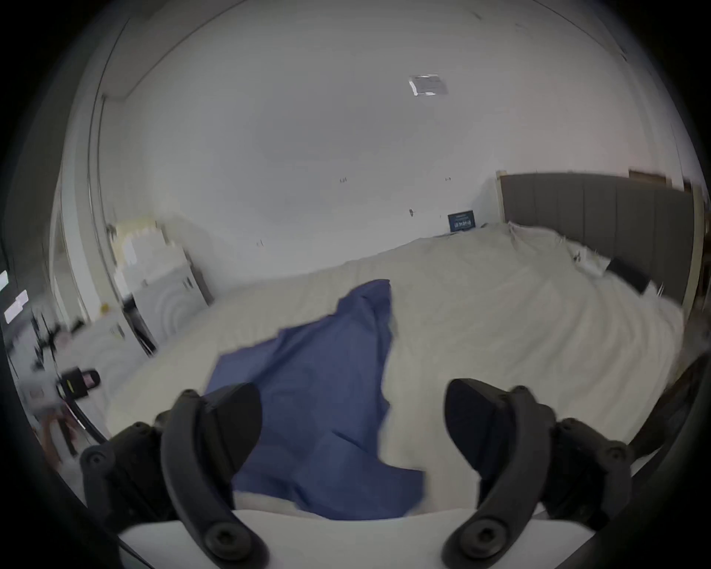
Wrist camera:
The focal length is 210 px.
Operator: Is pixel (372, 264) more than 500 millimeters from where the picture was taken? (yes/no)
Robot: Yes.
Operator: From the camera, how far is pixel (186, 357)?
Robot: Around 632 millimeters.
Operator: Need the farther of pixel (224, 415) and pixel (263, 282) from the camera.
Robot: Pixel (263, 282).
